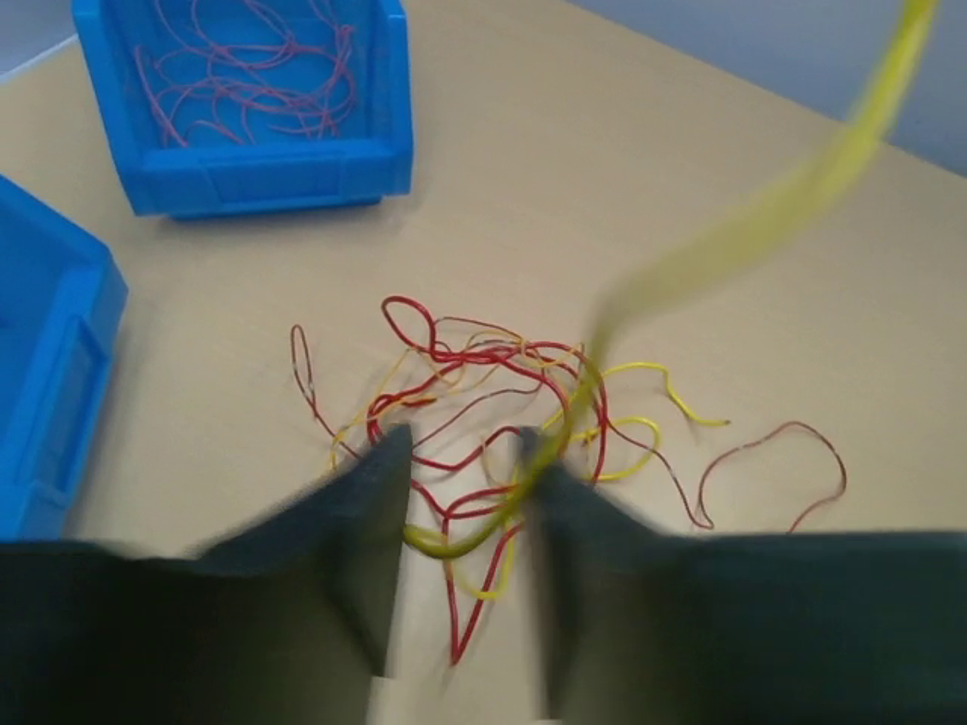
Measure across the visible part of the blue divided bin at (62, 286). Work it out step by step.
True size: about 12.4 cm
Opposite edges: (63, 219), (63, 523)
Size in pixels = 523 - 219 = 304 px
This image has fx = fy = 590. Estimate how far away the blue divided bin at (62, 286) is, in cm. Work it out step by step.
Depth = focal length * true size / size in pixels = 590 * 12.4 / 304 = 24.1 cm
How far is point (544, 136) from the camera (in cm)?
45.3
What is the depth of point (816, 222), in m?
0.461
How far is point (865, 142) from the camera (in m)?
0.533
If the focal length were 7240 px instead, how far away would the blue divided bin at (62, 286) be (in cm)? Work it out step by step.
Depth = focal length * true size / size in pixels = 7240 * 12.4 / 304 = 295.3 cm
